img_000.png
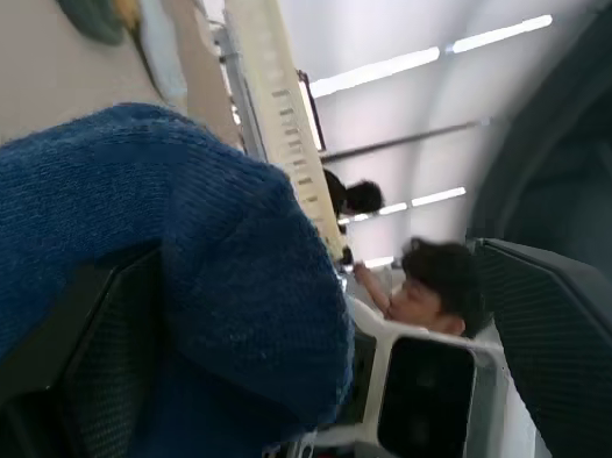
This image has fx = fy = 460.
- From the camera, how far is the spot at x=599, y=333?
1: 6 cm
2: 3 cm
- 1: 6 cm
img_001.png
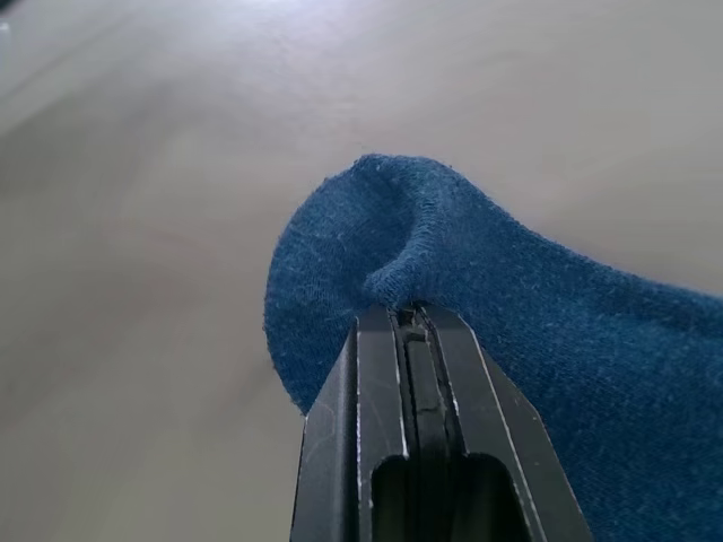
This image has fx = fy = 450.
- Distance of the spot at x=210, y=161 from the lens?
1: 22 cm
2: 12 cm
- 1: 22 cm
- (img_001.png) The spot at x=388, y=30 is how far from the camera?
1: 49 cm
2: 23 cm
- 2: 23 cm
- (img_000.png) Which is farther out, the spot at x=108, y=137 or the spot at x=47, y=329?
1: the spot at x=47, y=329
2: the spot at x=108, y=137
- 2: the spot at x=108, y=137
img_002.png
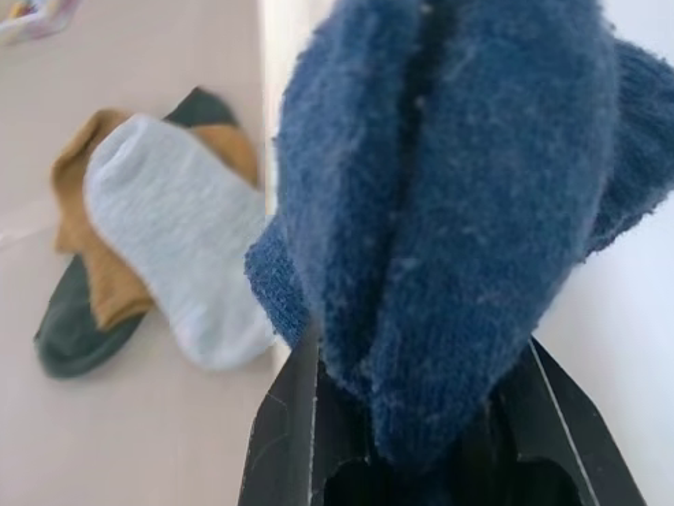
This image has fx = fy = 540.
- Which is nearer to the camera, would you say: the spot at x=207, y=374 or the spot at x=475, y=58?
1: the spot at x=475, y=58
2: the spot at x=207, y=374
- 1: the spot at x=475, y=58
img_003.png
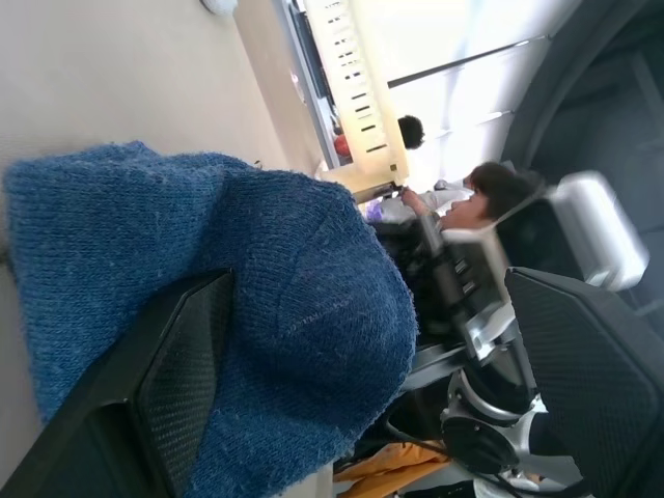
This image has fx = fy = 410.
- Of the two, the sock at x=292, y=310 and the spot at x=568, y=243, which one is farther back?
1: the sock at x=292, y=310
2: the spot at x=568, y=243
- 2: the spot at x=568, y=243
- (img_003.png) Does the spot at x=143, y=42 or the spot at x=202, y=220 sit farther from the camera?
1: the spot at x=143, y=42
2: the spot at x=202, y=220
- 1: the spot at x=143, y=42
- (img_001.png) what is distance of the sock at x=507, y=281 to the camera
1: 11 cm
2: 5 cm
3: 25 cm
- 1: 11 cm
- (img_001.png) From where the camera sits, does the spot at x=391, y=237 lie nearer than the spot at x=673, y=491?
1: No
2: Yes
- 1: No
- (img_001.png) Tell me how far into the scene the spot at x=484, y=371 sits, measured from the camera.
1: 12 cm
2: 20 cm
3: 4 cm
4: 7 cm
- 4: 7 cm
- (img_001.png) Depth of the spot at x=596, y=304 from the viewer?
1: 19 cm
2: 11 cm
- 2: 11 cm
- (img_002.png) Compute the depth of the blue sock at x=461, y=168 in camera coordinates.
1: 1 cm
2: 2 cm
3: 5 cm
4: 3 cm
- 3: 5 cm
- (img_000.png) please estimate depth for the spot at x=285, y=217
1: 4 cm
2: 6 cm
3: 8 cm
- 3: 8 cm
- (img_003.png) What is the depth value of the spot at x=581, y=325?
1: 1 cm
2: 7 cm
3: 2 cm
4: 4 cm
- 2: 7 cm
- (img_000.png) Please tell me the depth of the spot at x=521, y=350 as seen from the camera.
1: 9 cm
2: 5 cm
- 1: 9 cm
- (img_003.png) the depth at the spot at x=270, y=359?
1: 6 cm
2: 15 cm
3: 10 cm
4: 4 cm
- 3: 10 cm
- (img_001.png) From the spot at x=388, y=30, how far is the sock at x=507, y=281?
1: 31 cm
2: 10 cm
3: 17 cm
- 3: 17 cm
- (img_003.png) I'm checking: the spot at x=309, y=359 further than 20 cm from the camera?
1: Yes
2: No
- 2: No
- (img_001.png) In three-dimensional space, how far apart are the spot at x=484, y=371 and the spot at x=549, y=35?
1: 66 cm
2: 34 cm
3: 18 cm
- 3: 18 cm
